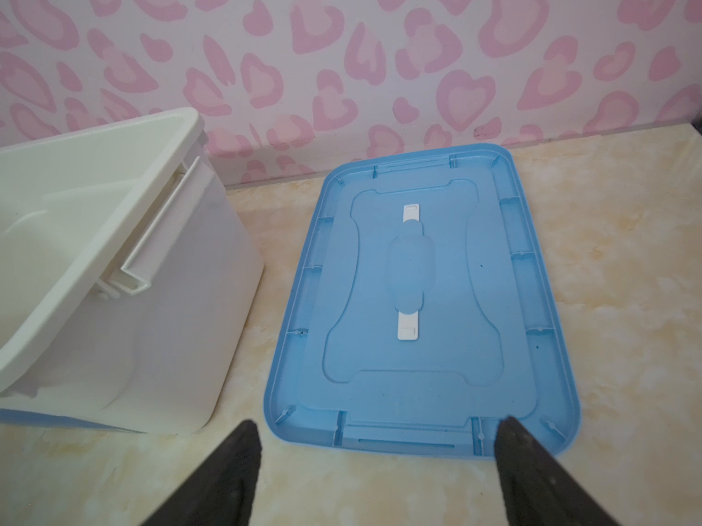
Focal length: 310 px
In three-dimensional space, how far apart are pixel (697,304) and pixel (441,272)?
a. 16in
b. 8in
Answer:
b
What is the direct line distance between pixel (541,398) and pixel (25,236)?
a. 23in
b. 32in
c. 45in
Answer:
a
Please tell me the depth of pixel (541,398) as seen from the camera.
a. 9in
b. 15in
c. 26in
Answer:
a
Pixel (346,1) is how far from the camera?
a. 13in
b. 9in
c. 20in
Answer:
a
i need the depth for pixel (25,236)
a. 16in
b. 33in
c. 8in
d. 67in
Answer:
a
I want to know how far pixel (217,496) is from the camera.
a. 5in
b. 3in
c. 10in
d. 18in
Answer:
b
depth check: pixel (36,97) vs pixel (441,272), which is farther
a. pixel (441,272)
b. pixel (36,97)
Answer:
b
